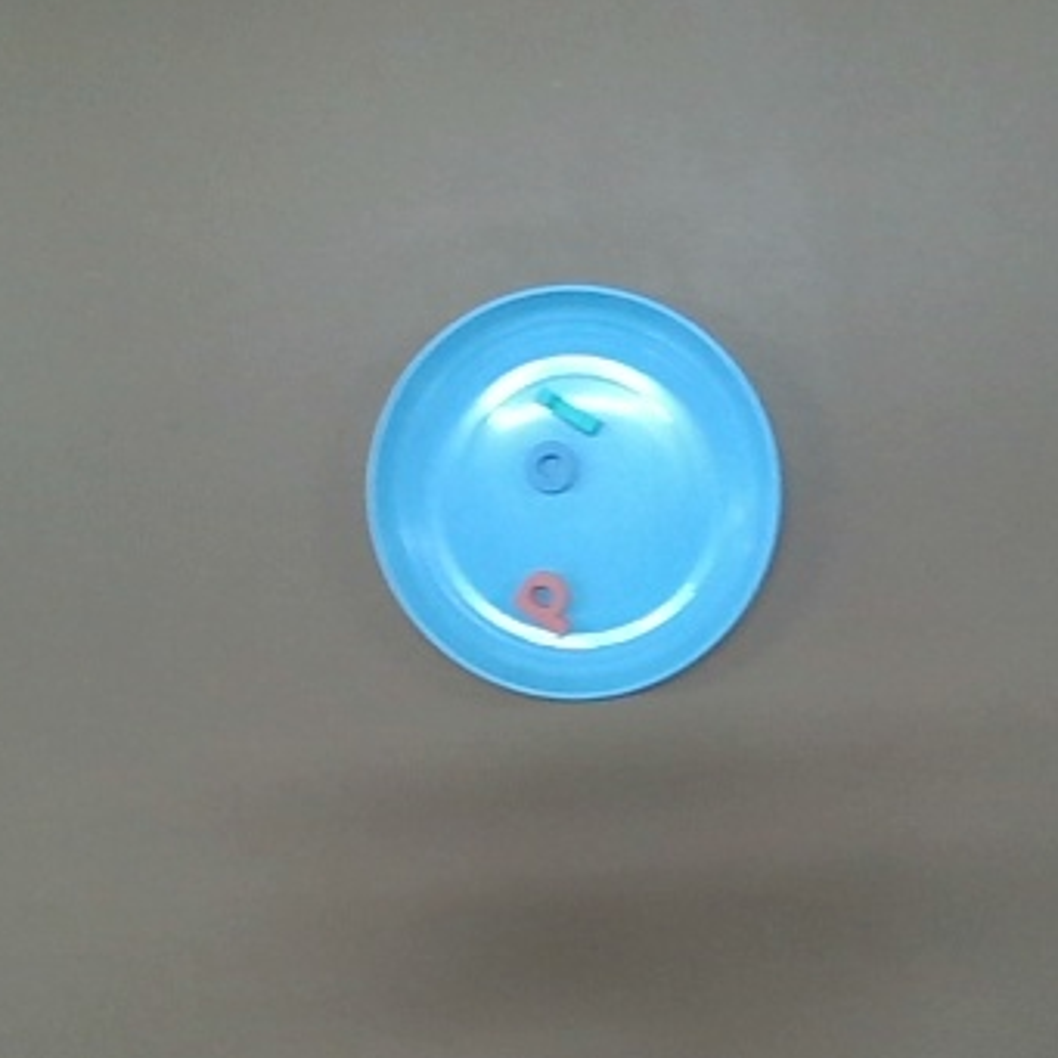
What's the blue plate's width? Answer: about 198 millimeters
